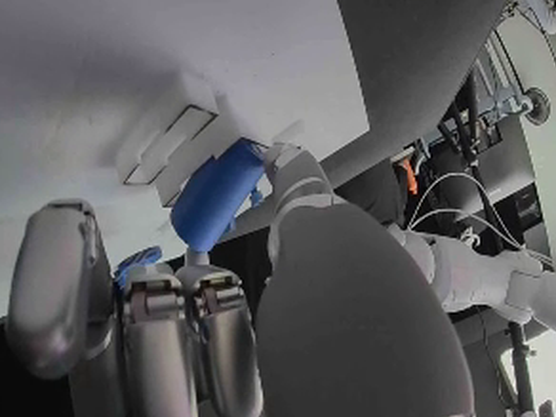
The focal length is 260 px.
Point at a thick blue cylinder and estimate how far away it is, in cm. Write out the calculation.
Position in the image: (218, 187)
Endpoints: (193, 176), (239, 207)
Span in the image = √((239 - 193)² + (207 - 176)²) = 55 px
Actual span ≈ 2.9 cm
Depth = focal length · actual span / span in the image = 260 · 2.9 / 55 = 13.7 cm
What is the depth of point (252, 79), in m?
0.120
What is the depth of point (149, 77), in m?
0.087
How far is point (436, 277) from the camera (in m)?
0.391
